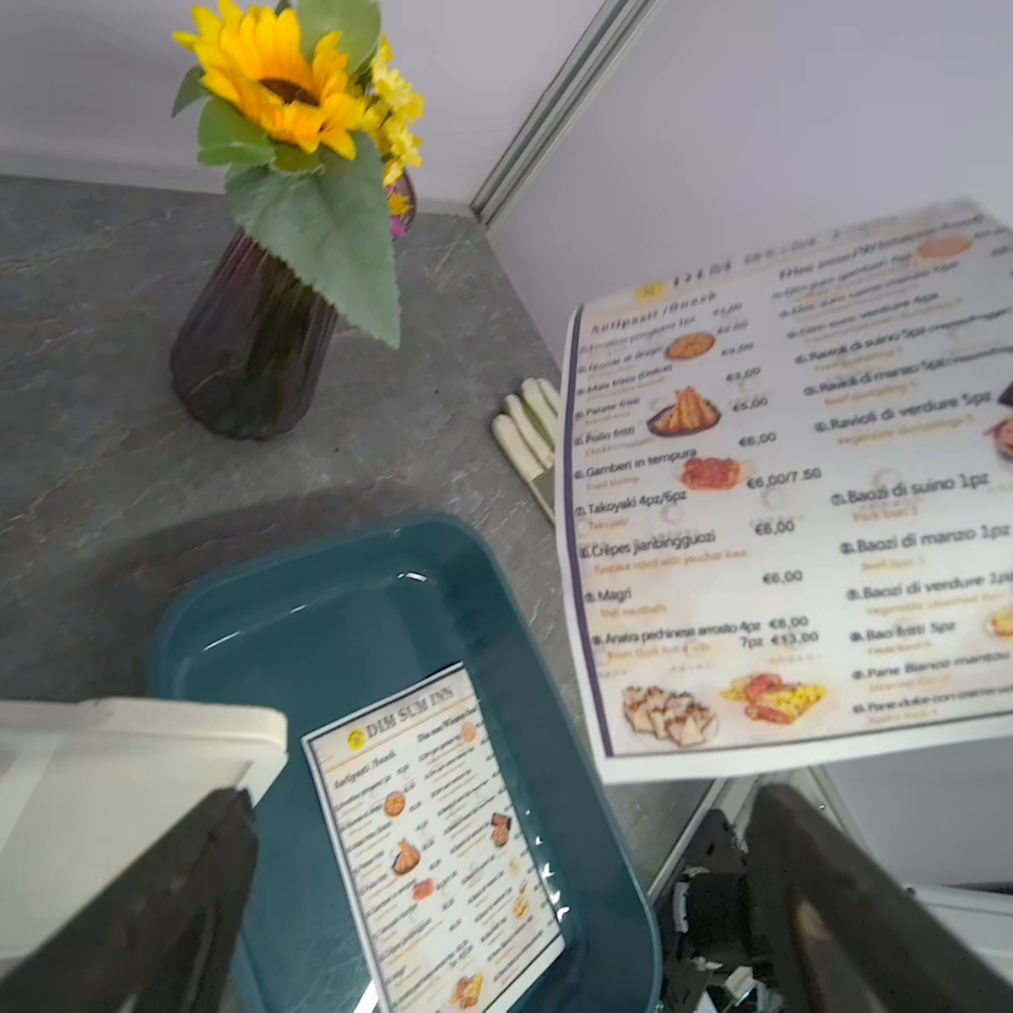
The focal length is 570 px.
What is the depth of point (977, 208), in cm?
16.5
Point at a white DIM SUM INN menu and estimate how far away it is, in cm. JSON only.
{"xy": [812, 490], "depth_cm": 14.3}
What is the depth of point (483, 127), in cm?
70.3
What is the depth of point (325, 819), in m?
0.36
